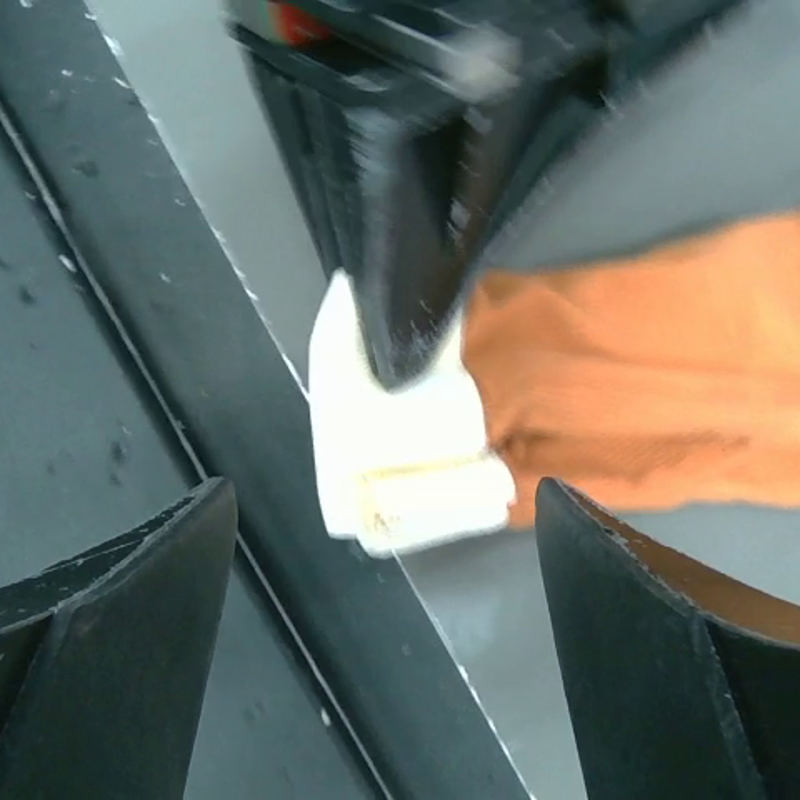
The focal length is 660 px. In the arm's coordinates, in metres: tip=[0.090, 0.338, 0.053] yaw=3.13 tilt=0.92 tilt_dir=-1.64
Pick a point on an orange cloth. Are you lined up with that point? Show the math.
Orange cloth: at (747, 362)
Where the gripper would land, going straight down: (379, 486)
Gap right in the image ~ 0.114 m
Gap up in the image ~ 0.036 m
Image right, in the arm's axes = (cos(yaw), sin(yaw)) = (cos(3.13), sin(3.13)) = (-1.000, 0.012)
Image up, in the arm's axes = (-sin(yaw), cos(yaw)) = (-0.012, -1.000)
Move = gap right * image right + gap up * image up = 0.114 * (-1.000, 0.012) + 0.036 * (-0.012, -1.000) = (-0.114, -0.035) m
Target = tip + move = (0.090, 0.338) + (-0.114, -0.035) = (-0.024, 0.303) m
Distance to move = sqrt((-0.114)**2 + (-0.035)**2) = 0.119 m
Lined up (within 0.02 m)? 0.119 >= 0.02, so no
